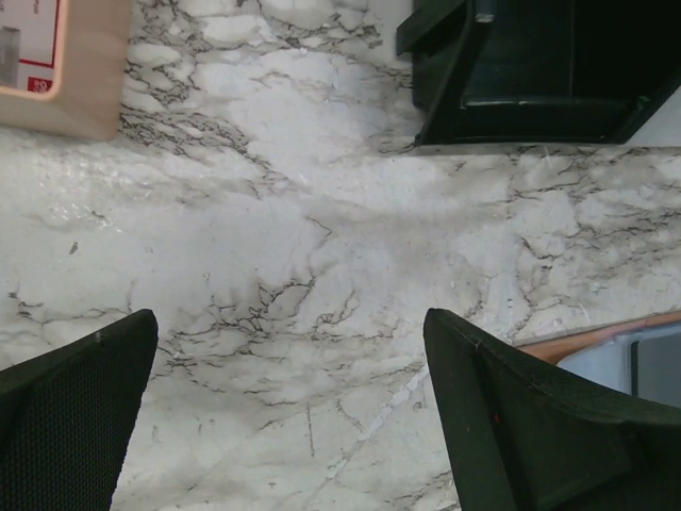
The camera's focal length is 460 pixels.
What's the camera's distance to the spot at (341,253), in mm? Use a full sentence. Relative to the camera, the spot at (341,253) sits at a depth of 251mm.
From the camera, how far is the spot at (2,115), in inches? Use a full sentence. The camera is separated from the spot at (2,115) by 6.8in.
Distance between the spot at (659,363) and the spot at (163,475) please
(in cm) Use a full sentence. As the crow flies, the spot at (659,363) to the spot at (163,475) is 30.7cm.
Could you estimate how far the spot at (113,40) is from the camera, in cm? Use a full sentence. The camera is separated from the spot at (113,40) by 18.5cm.
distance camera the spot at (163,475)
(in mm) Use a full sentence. Relative to the camera, the spot at (163,475) sits at a depth of 237mm.
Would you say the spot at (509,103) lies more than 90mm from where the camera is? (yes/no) yes
